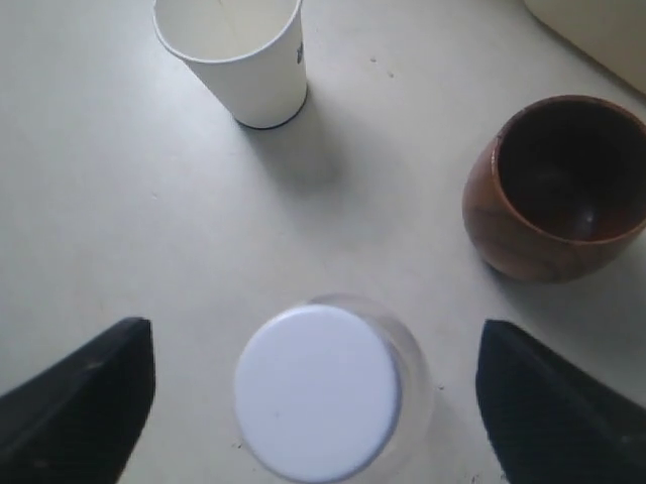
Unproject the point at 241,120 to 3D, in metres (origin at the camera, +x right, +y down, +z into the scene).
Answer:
(-0.049, -0.062, 0.305)

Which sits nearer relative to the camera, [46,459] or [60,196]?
[46,459]

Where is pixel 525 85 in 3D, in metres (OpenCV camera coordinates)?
(0.121, -0.081, 0.297)

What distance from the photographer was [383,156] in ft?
0.97

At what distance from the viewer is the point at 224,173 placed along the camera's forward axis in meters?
0.31

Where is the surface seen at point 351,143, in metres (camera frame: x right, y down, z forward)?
(0.018, -0.047, 0.302)

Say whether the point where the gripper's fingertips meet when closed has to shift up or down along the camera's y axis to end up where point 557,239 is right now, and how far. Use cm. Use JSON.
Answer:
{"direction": "up", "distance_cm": 2.5}

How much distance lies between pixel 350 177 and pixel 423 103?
65 millimetres

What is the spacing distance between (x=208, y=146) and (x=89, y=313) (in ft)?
0.40

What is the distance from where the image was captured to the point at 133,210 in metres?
0.31

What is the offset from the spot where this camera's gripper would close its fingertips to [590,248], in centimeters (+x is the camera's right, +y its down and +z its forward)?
(10.3, -2.1, 7.1)

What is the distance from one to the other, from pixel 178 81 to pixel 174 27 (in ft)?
0.25

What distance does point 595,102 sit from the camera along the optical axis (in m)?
0.21

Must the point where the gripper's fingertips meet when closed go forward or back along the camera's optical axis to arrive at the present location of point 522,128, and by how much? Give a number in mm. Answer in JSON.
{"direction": "forward", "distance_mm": 101}

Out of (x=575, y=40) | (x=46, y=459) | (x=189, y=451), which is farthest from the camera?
(x=575, y=40)

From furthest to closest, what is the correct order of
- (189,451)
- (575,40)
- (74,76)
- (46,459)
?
1. (74,76)
2. (575,40)
3. (189,451)
4. (46,459)

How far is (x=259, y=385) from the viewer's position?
0.12 m

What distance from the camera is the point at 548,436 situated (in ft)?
0.29

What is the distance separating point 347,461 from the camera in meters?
0.11

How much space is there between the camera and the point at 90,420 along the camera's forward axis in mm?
89

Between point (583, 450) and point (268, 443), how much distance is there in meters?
0.07

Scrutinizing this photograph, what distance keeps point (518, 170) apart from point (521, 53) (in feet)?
0.29

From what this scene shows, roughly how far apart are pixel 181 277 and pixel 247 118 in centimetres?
10.3

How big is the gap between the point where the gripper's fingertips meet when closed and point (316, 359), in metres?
0.002

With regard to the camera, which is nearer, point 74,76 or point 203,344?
point 203,344

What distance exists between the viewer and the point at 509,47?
0.31m
